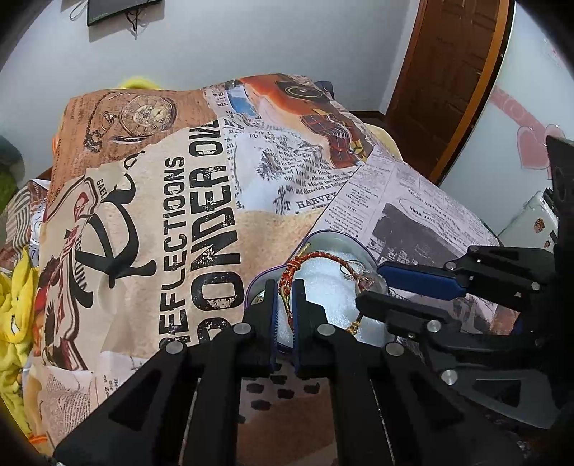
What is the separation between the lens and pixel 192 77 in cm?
92.0

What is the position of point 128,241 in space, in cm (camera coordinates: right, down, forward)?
(-13.7, 0.9, 15.3)

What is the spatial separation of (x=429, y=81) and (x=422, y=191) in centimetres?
178.5

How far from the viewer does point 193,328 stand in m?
0.129

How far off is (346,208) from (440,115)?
5.875 feet

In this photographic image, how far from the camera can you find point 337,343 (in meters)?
0.071

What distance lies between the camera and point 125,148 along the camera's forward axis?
286 millimetres

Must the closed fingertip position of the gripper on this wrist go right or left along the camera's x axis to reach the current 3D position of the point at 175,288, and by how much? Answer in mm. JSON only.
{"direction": "left", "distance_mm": 83}

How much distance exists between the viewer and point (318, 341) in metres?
0.075

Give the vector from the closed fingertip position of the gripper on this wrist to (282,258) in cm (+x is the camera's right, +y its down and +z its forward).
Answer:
(-0.4, -1.2, 5.4)

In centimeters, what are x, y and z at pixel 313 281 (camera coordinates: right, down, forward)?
(1.8, 3.6, 15.4)

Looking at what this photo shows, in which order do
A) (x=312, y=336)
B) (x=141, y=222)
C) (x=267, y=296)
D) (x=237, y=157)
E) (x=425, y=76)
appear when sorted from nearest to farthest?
(x=312, y=336), (x=267, y=296), (x=141, y=222), (x=237, y=157), (x=425, y=76)

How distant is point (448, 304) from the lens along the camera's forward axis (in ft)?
0.504

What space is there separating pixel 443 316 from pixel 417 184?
0.248 m

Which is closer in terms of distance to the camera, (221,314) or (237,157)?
(221,314)

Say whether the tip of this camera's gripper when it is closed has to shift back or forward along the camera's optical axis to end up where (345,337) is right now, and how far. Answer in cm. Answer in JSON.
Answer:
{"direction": "back", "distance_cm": 5.7}

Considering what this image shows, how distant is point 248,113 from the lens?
0.459 meters

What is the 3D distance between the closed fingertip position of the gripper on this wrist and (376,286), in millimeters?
58

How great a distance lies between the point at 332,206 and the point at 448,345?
0.588 feet

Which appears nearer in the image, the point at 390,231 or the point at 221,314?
the point at 221,314

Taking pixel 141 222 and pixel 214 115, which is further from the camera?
pixel 214 115

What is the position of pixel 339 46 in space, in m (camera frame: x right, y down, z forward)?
(0.360, -1.305, 1.122)

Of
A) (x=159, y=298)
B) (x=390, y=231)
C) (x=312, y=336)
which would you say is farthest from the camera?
(x=390, y=231)

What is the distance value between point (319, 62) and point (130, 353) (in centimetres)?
168.3

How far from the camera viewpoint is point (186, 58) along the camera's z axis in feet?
2.647

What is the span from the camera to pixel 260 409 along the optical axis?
0.315 feet

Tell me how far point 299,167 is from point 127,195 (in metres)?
0.186
